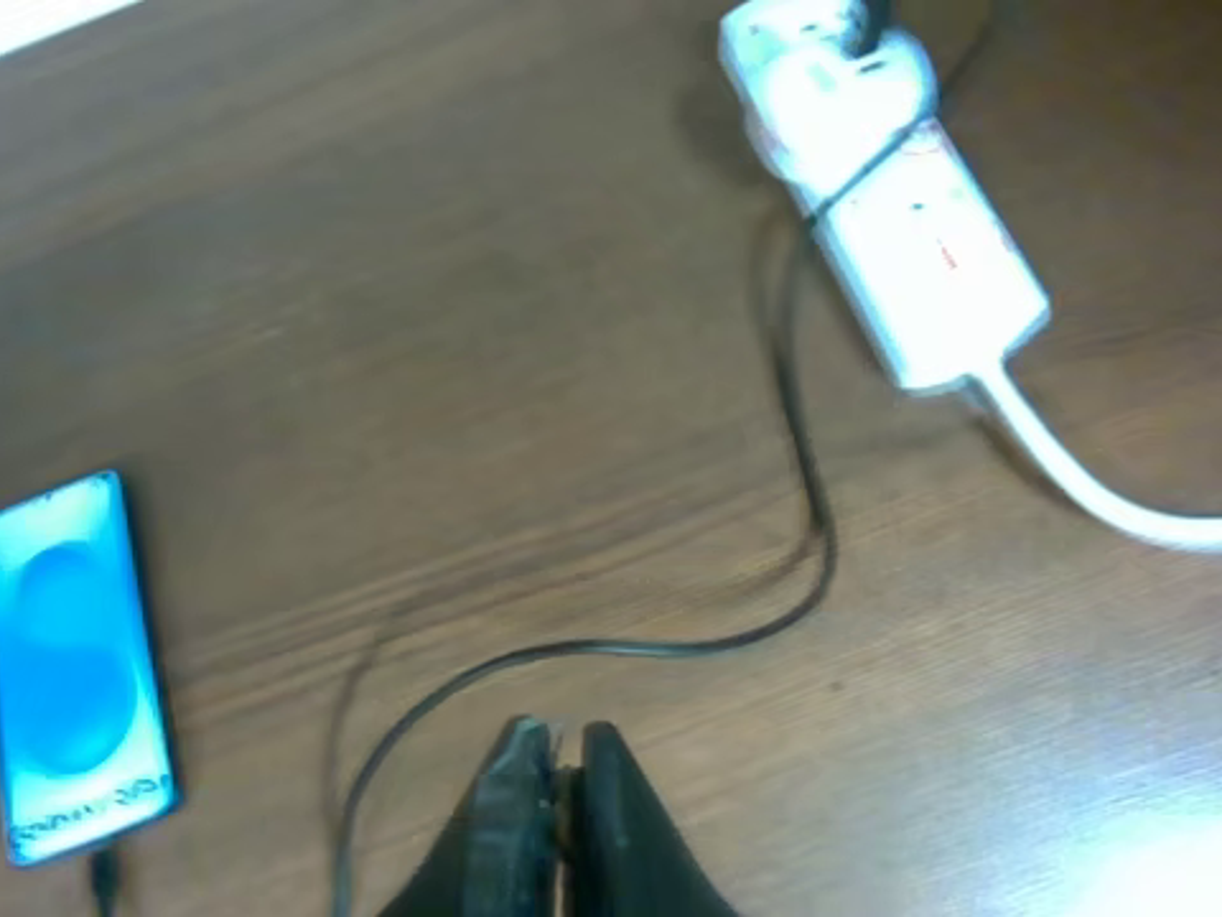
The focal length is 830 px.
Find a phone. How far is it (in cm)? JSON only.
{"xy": [75, 701], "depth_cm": 35.7}
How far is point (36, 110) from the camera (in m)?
0.48
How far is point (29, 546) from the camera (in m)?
0.38
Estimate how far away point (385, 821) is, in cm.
33.4
